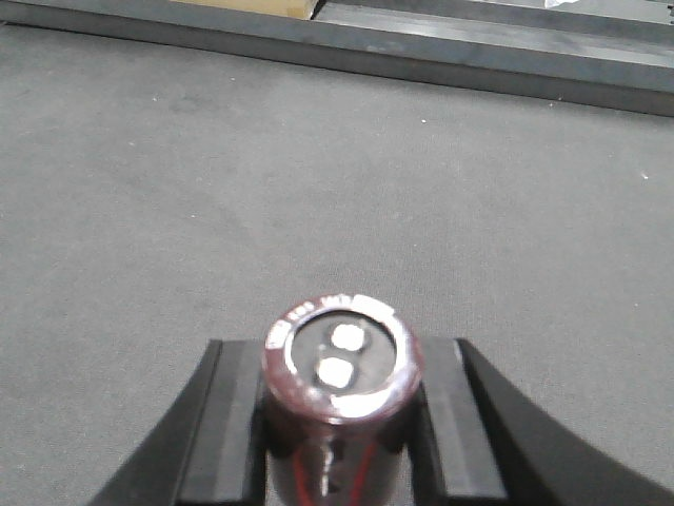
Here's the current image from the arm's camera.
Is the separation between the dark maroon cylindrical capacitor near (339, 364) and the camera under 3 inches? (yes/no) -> no
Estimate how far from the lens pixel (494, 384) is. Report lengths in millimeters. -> approximately 98 millimeters
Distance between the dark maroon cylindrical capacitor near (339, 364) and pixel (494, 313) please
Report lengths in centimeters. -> approximately 45.8 centimeters
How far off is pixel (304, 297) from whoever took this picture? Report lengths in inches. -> approximately 20.8 inches
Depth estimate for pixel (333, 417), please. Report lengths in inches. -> approximately 3.6 inches
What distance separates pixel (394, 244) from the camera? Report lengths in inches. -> approximately 23.2 inches
